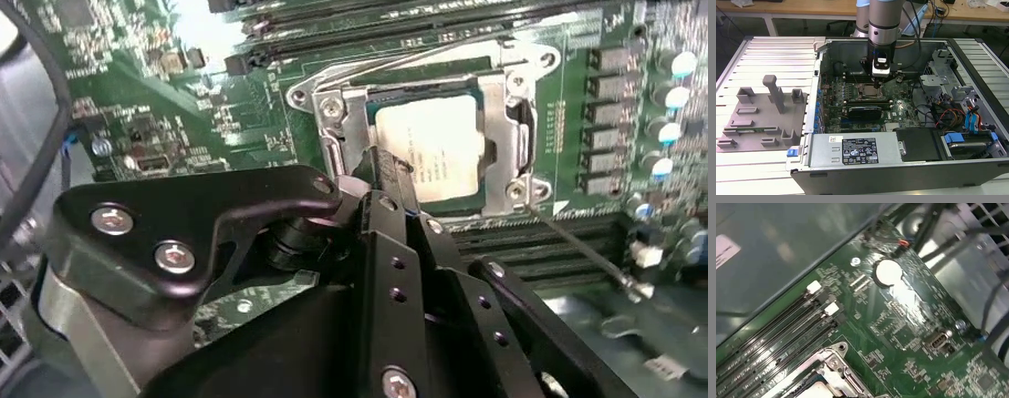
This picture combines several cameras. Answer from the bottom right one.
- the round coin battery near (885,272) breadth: 2.4 centimetres
